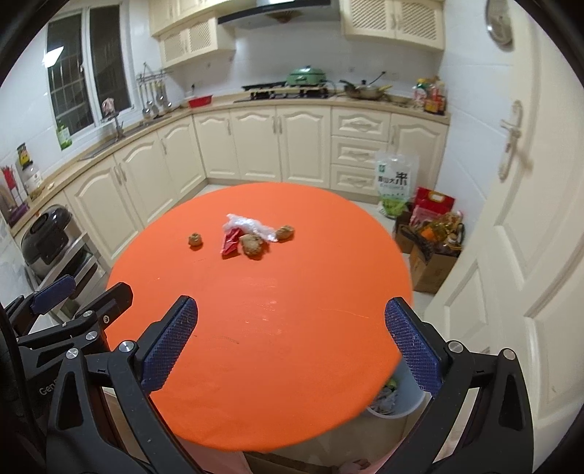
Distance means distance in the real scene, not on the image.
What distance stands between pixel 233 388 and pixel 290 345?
8.9 cm

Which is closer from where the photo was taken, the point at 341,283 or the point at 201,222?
the point at 341,283

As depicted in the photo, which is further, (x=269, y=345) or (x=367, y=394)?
(x=269, y=345)

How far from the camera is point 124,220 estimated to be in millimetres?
1337

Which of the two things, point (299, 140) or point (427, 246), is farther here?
point (299, 140)

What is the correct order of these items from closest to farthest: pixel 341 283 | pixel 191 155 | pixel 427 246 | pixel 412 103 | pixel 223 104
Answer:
pixel 341 283 < pixel 427 246 < pixel 412 103 < pixel 223 104 < pixel 191 155

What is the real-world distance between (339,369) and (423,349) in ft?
0.639

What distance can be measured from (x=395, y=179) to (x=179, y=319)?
1572 millimetres

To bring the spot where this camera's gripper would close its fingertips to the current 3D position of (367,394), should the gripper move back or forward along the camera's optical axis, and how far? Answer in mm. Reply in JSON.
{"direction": "forward", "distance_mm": 67}

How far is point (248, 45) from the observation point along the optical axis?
159.0cm

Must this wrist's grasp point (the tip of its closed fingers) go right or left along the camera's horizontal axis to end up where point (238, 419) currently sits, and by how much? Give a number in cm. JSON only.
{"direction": "left", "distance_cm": 5.6}

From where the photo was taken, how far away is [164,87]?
5.833 feet

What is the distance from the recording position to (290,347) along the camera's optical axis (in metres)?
0.253

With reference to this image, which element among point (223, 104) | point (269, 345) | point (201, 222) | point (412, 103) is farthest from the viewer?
point (223, 104)

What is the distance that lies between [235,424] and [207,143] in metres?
2.077

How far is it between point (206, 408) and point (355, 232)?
14.74 inches

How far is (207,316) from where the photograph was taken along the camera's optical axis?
0.289 meters

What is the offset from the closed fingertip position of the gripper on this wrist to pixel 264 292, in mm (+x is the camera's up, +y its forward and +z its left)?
(-45, 191, 37)

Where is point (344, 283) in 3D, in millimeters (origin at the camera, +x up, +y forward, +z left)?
(-70, 324, -81)

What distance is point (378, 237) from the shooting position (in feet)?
1.304

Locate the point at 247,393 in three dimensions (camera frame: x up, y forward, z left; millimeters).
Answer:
(-178, 207, 48)

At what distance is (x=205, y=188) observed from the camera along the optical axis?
207.3 centimetres

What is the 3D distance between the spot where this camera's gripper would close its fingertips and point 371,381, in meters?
0.180

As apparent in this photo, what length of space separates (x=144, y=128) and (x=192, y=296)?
5.596 feet

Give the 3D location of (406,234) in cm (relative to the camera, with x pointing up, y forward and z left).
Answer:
(0.6, 105.1, -60.1)

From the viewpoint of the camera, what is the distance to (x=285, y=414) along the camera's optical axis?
7.37 inches

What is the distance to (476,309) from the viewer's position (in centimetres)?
47.9
